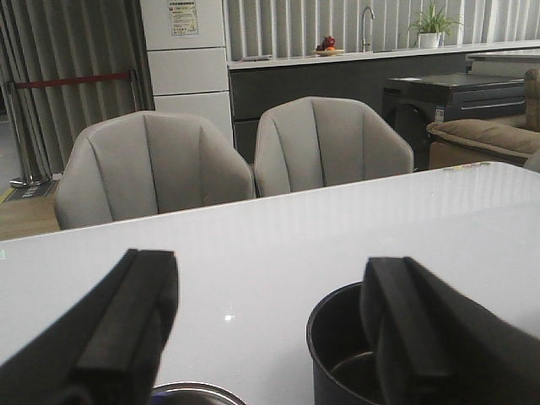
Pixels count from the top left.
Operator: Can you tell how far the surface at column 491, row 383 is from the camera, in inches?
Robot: 2.8
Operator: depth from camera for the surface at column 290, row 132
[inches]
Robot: 48.2
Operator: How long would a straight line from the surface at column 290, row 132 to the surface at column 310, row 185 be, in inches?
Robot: 6.7
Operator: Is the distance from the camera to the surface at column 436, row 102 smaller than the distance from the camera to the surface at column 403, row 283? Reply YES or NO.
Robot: NO.
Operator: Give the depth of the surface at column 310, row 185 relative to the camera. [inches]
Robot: 49.5
